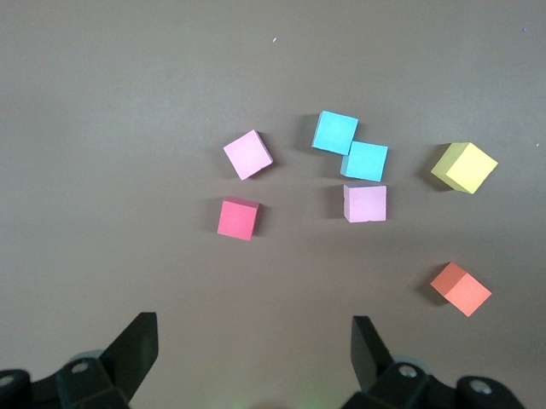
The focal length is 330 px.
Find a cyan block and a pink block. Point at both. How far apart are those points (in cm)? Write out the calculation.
Cyan block: pixel (364, 161), depth ≈ 54.5 cm
Pink block: pixel (247, 152), depth ≈ 54.9 cm
Difference across the image ≈ 19.3 cm
Depth difference = 54.9 - 54.5 = 0.4 cm
Straight-line distance = √(difference across the image² + depth difference²) = √(19.3² + 0.4²) = 19.3 cm
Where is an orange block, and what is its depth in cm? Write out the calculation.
Position in the image: (454, 283)
Edges: (449, 301), (471, 276)
Size in pixels = √((471 - 449)² + (301 - 276)²) = 33 px
Actual size ≈ 5.8 cm
Depth = focal length · actual size / size in pixels = 330 · 5.8 / 33 = 58.0 cm
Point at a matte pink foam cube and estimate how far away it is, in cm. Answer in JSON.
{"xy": [364, 204], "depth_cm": 56.0}
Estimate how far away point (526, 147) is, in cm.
59.2
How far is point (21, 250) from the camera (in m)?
0.66
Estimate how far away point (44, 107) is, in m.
0.60
